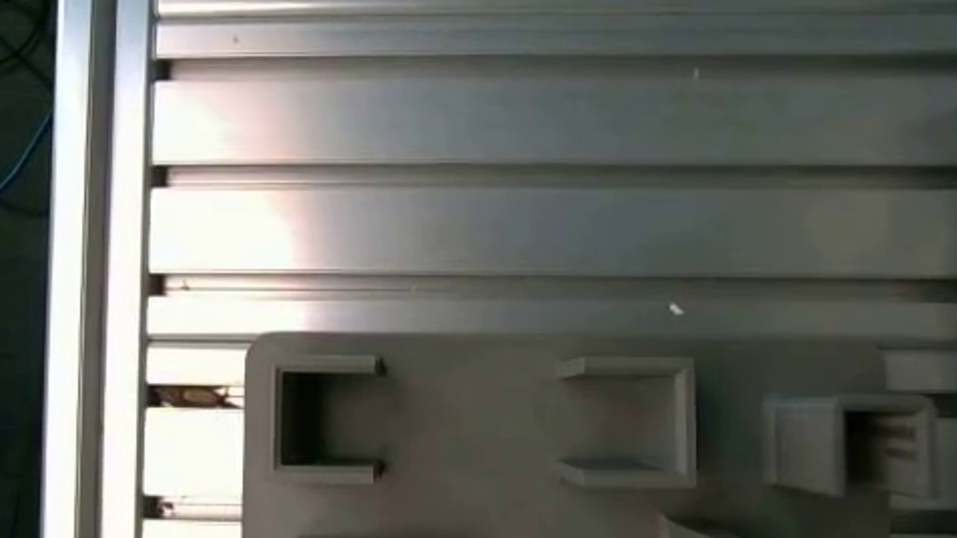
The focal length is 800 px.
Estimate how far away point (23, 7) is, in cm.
114.9
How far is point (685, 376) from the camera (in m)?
0.232
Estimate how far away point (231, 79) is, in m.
0.291
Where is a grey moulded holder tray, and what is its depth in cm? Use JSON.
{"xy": [639, 400], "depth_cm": 27.0}
